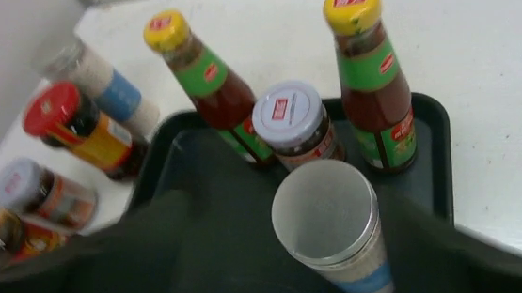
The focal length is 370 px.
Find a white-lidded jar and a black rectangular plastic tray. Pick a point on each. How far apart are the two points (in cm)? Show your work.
White-lidded jar: pixel (289, 117), depth ≈ 30.4 cm
Black rectangular plastic tray: pixel (239, 288), depth ≈ 34.8 cm
Offset in the image plane ≈ 16.5 cm
Depth offset = 34.8 - 30.4 = 4.4 cm
Straight-line distance = √(offset in the image plane² + depth offset²) = √(16.5² + 4.4²) = 17.1 cm
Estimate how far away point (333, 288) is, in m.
0.319
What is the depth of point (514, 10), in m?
0.392
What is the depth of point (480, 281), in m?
0.063
